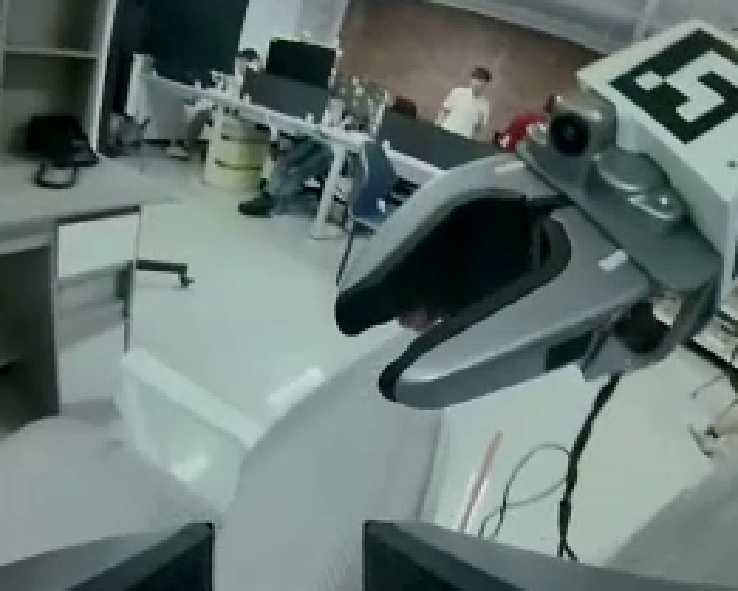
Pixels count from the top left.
(1) which of the point at (516, 72) and the point at (651, 120) does the camera see from farther away
Solution: the point at (516, 72)
(2) Depth reading at the point at (414, 60)? Give it in millimeters.
Solution: about 5268 millimetres
(3) How far does the point at (337, 134) lie from the point of view of this shot? Give it in millimeters.
Solution: about 2744 millimetres
(4) What's the camera depth reading for the point at (694, 224)? Give it in millimeters.
Solution: about 147 millimetres
(5) How far into the scene is the point at (482, 320), counting from the camera? Give it in millimeters.
Solution: about 141 millimetres
(6) What's the range from the camera to the point at (637, 145)? Give it in millimeters.
Solution: about 159 millimetres
(7) Give me the direct distance from the point at (651, 120) to the point at (516, 72). Give it in millimeters.
Solution: about 5702 millimetres
